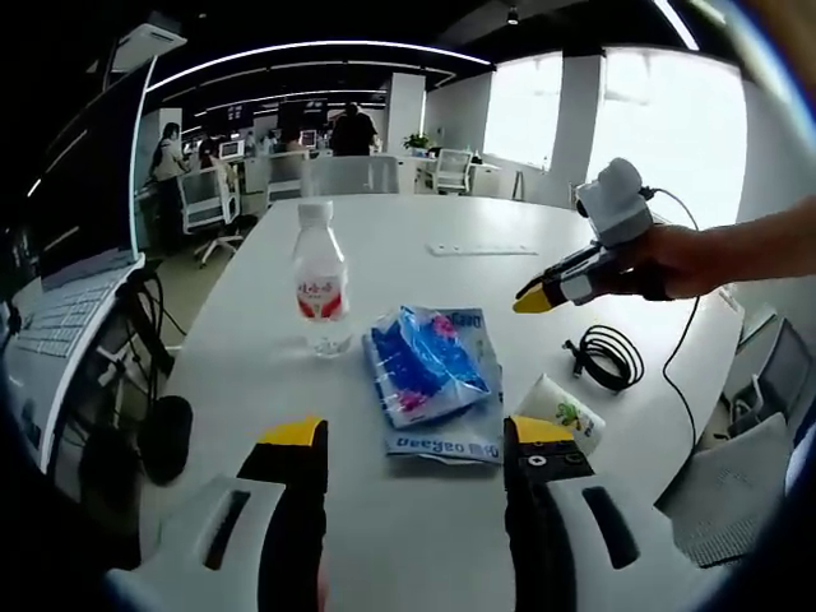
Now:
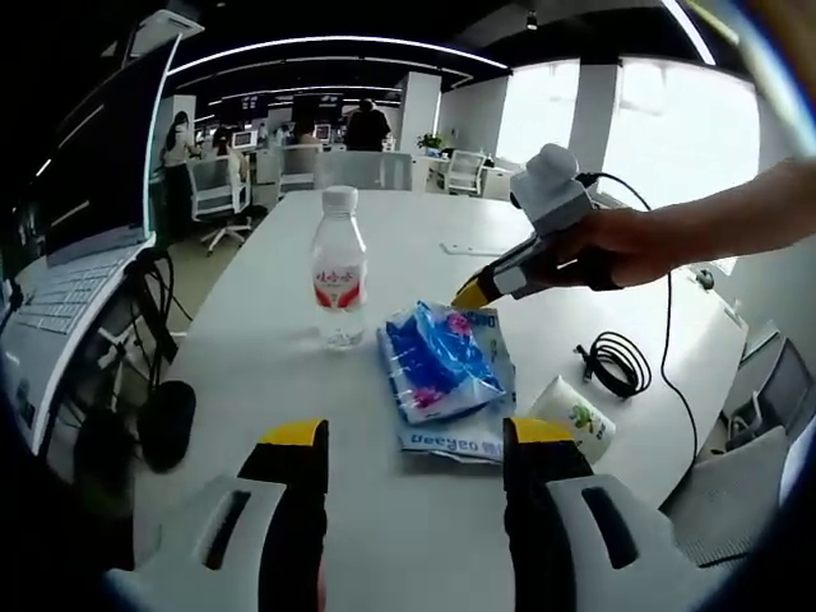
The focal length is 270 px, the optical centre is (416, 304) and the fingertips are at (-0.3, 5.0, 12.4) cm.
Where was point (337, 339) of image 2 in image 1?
[324, 348]
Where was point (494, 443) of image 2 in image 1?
[480, 444]
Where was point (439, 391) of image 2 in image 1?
[424, 395]
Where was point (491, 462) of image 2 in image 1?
[478, 462]
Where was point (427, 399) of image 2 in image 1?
[412, 403]
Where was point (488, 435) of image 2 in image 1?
[475, 436]
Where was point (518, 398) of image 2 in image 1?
[505, 398]
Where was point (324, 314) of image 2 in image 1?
[309, 324]
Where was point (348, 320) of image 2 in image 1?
[334, 328]
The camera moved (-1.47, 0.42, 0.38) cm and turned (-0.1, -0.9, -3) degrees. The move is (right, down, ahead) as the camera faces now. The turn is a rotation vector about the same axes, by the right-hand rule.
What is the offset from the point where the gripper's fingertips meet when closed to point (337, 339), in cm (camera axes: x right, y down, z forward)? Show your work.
Match in image 1: (324, 348)
Lens distortion: too large to triangulate
Estimated depth ≈ 28.5 cm
Right of the camera ≈ -8.7 cm
Down from the camera ≈ 3.9 cm
Offset = (right, down, depth) − fingertips = (-8.7, 3.9, 28.5) − (-0.3, 5.0, 12.4) = (-8.4, -1.1, 16.1) cm
Would the fingertips close on that exact spot? no
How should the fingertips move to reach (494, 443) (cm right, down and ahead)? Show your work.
Match in image 1: (480, 444)
Lens distortion: too large to triangulate
Estimated depth ≈ 21.0 cm
Right of the camera ≈ 6.9 cm
Down from the camera ≈ 12.3 cm
Offset = (right, down, depth) − fingertips = (6.9, 12.3, 21.0) − (-0.3, 5.0, 12.4) = (7.2, 7.3, 8.6) cm
Would the fingertips close on that exact spot? no
